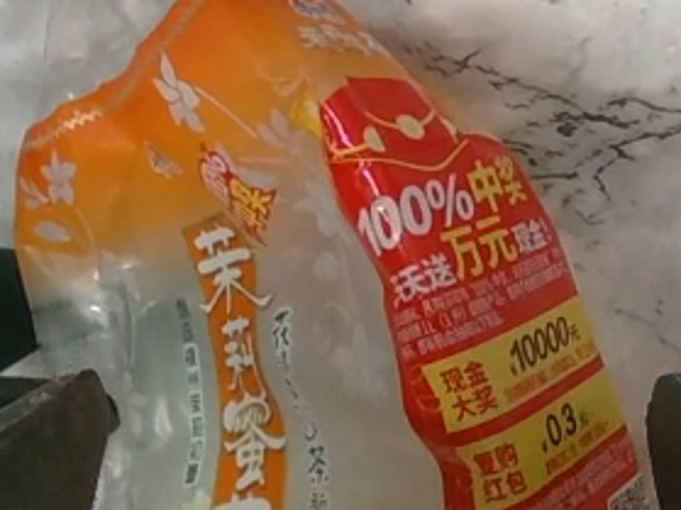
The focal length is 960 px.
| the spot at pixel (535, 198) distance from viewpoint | 5.8 in. |
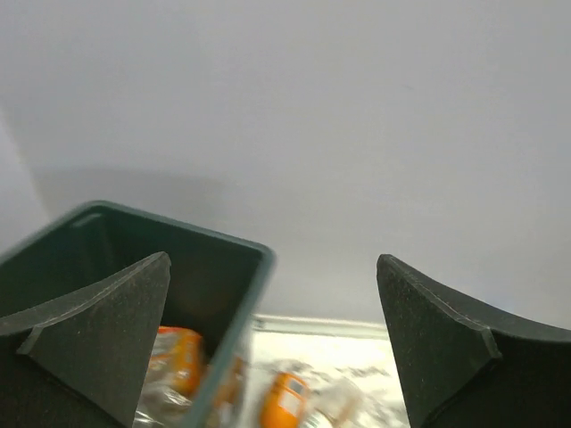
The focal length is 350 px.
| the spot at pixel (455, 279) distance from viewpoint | 26.5 in. |
